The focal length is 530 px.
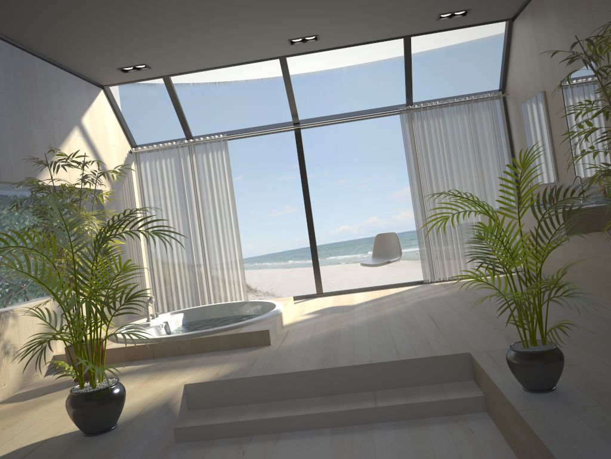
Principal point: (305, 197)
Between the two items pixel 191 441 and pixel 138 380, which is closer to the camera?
pixel 191 441

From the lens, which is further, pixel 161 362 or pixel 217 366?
pixel 161 362

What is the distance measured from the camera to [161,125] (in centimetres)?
1567

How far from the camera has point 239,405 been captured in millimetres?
3399

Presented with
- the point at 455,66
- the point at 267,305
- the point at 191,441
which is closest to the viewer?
the point at 191,441

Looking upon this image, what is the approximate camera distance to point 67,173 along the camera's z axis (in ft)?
16.3

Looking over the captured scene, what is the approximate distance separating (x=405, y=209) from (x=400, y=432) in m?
13.7

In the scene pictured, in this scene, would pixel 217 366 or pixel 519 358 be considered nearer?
pixel 519 358

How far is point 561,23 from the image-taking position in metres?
4.44

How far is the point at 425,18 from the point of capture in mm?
5235

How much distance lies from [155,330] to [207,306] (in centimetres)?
83

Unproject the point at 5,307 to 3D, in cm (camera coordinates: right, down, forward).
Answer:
(-224, 82, 394)

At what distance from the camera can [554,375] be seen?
2425 mm

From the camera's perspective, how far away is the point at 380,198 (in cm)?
1648

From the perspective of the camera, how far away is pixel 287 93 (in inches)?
242

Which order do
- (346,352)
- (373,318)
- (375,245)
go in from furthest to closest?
1. (375,245)
2. (373,318)
3. (346,352)

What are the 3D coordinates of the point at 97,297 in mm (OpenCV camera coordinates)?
(-1099, 528, 2790)

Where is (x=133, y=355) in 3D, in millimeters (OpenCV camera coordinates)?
(-1399, 1287, 4306)

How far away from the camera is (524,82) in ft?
18.1

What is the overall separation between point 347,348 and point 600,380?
168cm

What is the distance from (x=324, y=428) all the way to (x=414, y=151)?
3.82 metres

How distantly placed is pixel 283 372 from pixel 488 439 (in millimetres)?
1299

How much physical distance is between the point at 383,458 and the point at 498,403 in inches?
25.4
